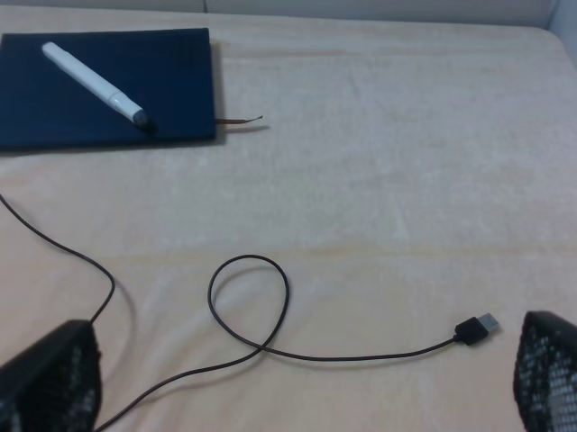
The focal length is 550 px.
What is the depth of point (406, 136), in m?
0.528
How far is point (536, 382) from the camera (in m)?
0.105
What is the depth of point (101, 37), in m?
0.574
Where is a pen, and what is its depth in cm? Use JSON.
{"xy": [94, 83], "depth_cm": 50.9}
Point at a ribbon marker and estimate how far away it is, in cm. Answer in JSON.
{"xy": [238, 121], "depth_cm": 52.4}
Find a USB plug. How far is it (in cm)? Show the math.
Position in the image: (476, 326)
Opposite edges: (455, 339), (495, 320)
Size in the image = sqrt((495 - 455)^2 + (339 - 320)^2) = 44 px
Real size ≈ 3.3 cm
Distance from the camera = focal length * real size / size in the image = 550 * 3.3 / 44 = 41.2 cm
